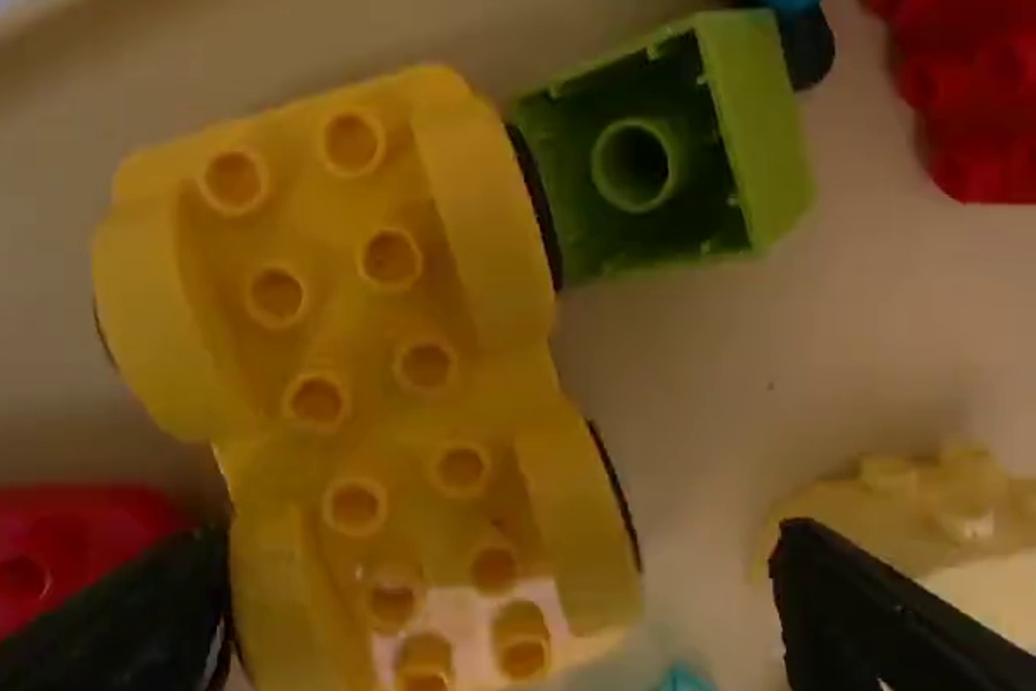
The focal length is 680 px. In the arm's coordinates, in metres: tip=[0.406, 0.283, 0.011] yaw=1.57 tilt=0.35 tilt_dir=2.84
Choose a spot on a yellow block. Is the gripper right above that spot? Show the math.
Yellow block: at (325, 297)
Where the gripper would land: (499, 559)
Error right in the picture ~ -0.023 m
Error up in the picture ~ 0.037 m
Picture right, in the arm's axes = (cos(yaw), sin(yaw)) = (cos(1.57), sin(1.57)) = (0.001, 1.000)
Picture up, in the arm's axes = (-sin(yaw), cos(yaw)) = (-1.000, 0.001)
Move = error right * picture right + error up * picture up = -0.023 * (0.001, 1.000) + 0.037 * (-1.000, 0.001) = (-0.037, -0.023) m
New position = tip + move = (0.406, 0.283) + (-0.037, -0.023) = (0.369, 0.260) m
Distance to move = sqrt((-0.037)**2 + (-0.023)**2) = 0.044 m
Lined up (within 0.02 m)? 0.044 >= 0.02, so no
